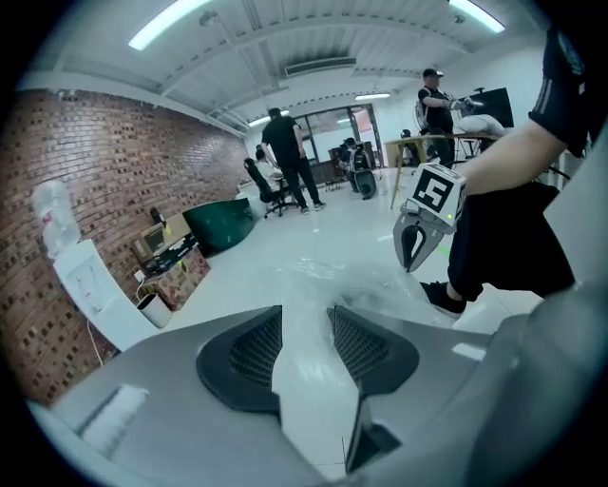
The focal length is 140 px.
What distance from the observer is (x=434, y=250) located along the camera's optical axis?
2.506ft

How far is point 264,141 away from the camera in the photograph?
1.874 metres

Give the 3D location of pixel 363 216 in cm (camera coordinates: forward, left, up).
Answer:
(152.8, -63.9, 25.8)

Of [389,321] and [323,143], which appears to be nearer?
[389,321]

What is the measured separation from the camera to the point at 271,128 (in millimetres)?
1711

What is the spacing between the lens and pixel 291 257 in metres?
1.198

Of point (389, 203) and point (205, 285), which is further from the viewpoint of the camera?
point (389, 203)

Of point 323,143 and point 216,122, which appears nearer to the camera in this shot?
point 216,122

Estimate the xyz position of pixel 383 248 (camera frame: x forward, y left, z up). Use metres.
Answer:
(0.951, -0.551, -0.066)

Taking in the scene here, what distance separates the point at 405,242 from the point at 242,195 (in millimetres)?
3171

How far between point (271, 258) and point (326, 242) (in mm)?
518

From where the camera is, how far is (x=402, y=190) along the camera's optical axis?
1.976 m

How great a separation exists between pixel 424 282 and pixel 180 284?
1742mm

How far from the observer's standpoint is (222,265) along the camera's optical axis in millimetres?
1415

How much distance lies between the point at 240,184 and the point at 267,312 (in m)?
3.996

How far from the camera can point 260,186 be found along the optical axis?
242.1 centimetres

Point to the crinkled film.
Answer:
(356, 284)

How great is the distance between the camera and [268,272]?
1092mm
